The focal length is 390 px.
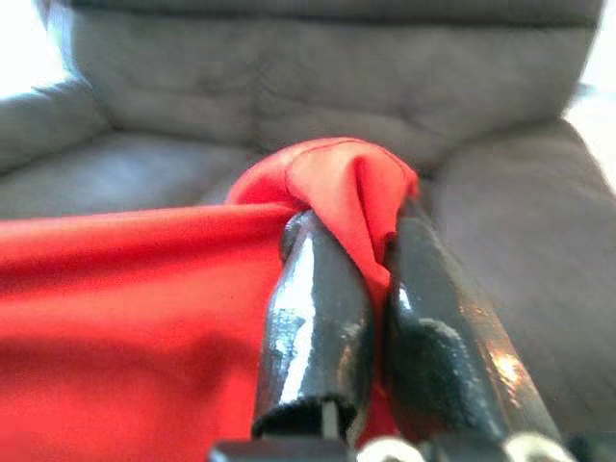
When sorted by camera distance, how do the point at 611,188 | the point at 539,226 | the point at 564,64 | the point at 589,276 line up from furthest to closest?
the point at 564,64 > the point at 611,188 > the point at 539,226 > the point at 589,276

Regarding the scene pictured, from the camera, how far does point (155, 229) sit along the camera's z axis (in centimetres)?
8.6

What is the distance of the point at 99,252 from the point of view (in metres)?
0.09

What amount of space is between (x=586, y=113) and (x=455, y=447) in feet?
3.56

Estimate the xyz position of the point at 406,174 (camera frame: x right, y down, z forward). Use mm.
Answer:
(20, -10, 77)

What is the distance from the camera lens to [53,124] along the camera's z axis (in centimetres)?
99.0

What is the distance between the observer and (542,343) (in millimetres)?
376

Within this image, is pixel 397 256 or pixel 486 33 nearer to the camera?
pixel 397 256

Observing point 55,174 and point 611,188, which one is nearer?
point 611,188

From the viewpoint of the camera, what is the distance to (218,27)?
0.96 meters

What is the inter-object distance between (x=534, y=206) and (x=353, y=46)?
1.721ft

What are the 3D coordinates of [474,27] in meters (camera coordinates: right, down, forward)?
(0.350, -0.411, 0.809)

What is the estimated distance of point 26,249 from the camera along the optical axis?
0.08 meters

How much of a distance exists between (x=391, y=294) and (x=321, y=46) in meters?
0.92

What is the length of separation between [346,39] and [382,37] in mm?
80

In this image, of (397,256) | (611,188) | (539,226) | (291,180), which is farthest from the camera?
(611,188)

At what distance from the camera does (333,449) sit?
52mm

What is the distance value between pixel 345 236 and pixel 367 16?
2.965ft

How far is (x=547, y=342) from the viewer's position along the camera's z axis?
374 mm

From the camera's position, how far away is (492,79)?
0.81m

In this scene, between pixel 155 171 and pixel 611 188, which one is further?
pixel 155 171

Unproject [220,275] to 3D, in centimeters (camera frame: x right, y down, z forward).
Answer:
(-2.0, 1.2, 9.0)

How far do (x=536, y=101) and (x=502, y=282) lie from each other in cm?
54.6
